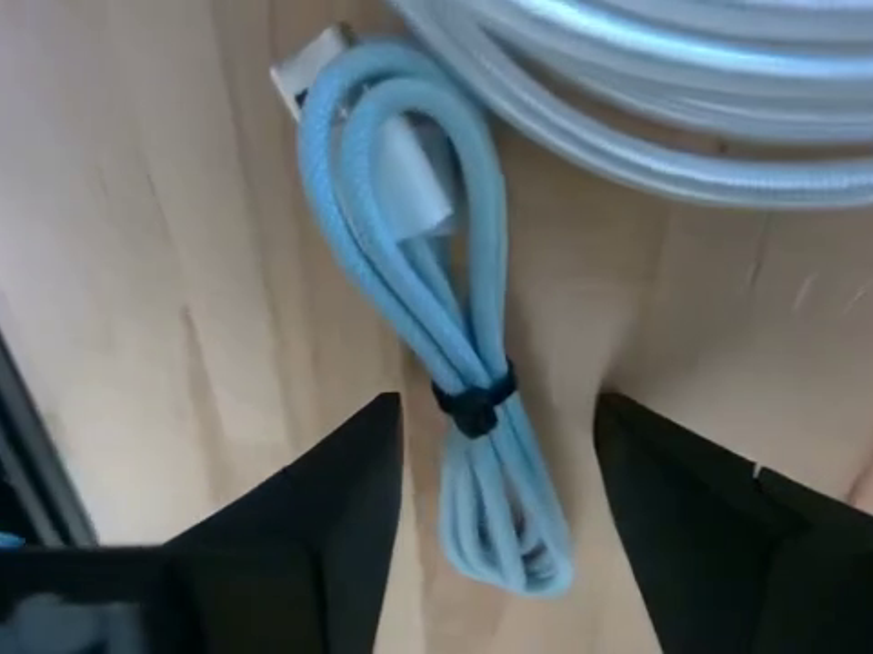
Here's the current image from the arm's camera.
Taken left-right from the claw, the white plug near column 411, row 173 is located 17 millimetres left.
